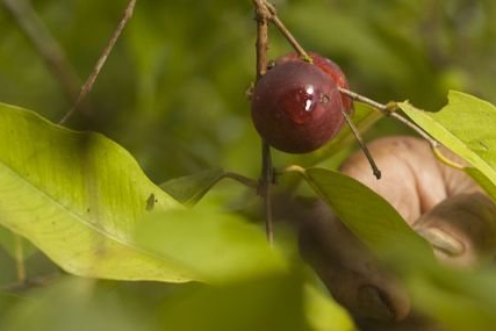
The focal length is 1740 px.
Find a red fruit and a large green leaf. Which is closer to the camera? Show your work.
Red fruit: pixel (296, 106), depth ≈ 41.5 cm
Large green leaf: pixel (210, 244), depth ≈ 30.8 cm
Comparison: 30.8 < 41.5
Closer to the camera: large green leaf
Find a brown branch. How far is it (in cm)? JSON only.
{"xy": [261, 28], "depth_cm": 42.6}
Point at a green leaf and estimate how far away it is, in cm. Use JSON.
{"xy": [493, 156], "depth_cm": 41.8}
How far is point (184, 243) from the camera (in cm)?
30.6
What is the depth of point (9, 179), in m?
0.396
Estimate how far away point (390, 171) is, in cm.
52.0
